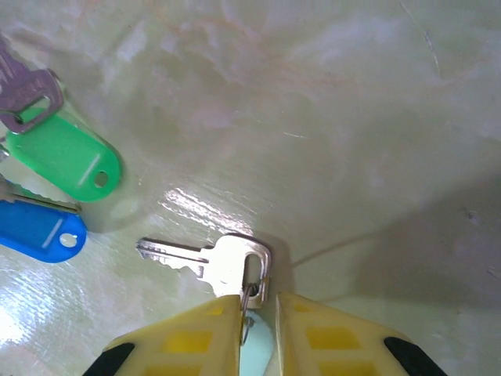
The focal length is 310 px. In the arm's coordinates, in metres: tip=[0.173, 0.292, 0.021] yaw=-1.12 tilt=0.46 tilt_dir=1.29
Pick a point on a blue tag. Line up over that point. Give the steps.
Blue tag: at (32, 230)
Spot straight below the gripper: (267, 294)
Offset right in the image ≈ -0.083 m
Offset up in the image ≈ 0.020 m
Image right, in the arm's axes = (cos(yaw), sin(yaw)) = (cos(-1.12), sin(-1.12)) = (0.436, -0.900)
Image up, in the arm's axes = (-sin(yaw), cos(yaw)) = (0.900, 0.436)
Move = offset right * image right + offset up * image up = -0.083 * (0.436, -0.900) + 0.020 * (0.900, 0.436) = (-0.018, 0.083) m
Target = tip + move = (0.173, 0.292) + (-0.018, 0.083) = (0.155, 0.375) m
Distance to move = sqrt((-0.018)^2 + 0.083^2) = 0.085 m
Lined up before moving (within 0.02 m)? 0.085 >= 0.02, so no
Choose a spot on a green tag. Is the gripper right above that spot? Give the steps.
Green tag: at (61, 152)
Spot straight below the gripper: (267, 294)
Offset right in the image ≈ -0.074 m
Offset up in the image ≈ 0.048 m
Image right, in the arm's axes = (cos(yaw), sin(yaw)) = (cos(-1.12), sin(-1.12)) = (0.436, -0.900)
Image up, in the arm's axes = (-sin(yaw), cos(yaw)) = (0.900, 0.436)
Move = offset right * image right + offset up * image up = -0.074 * (0.436, -0.900) + 0.048 * (0.900, 0.436) = (0.011, 0.088) m
Target = tip + move = (0.173, 0.292) + (0.011, 0.088) = (0.184, 0.380) m
Distance to move = sqrt(0.011^2 + 0.088^2) = 0.089 m
Lined up (within 0.02 m)? 0.089 >= 0.02, so no
